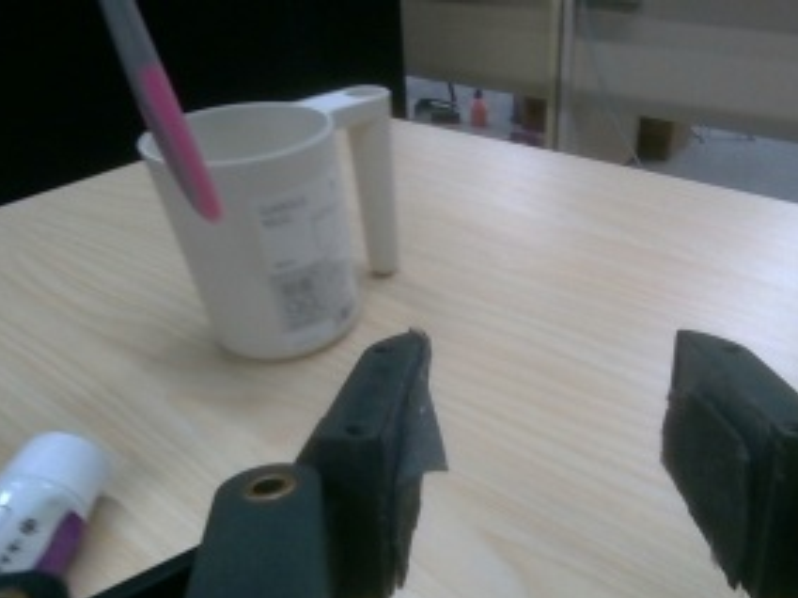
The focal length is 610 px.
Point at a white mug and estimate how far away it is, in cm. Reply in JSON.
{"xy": [269, 263], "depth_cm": 24.7}
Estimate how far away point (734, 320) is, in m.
0.307
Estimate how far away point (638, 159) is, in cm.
214.7
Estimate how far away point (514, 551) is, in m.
0.201
